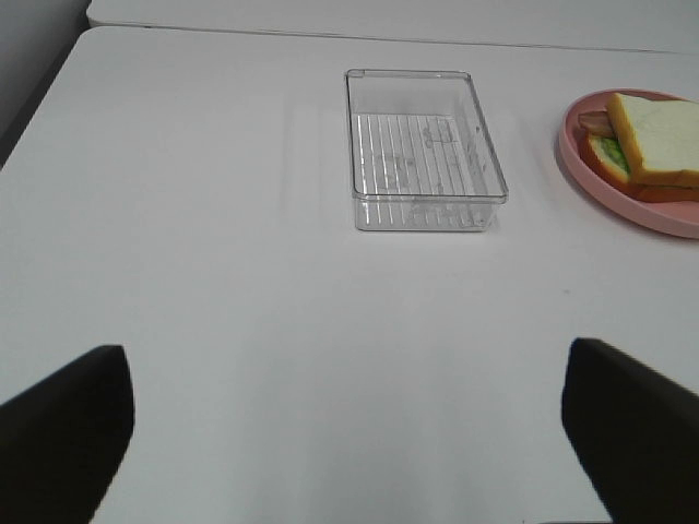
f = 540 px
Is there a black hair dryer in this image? No.
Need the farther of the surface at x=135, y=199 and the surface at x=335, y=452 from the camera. The surface at x=135, y=199.
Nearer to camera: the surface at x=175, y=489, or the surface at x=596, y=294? The surface at x=175, y=489.
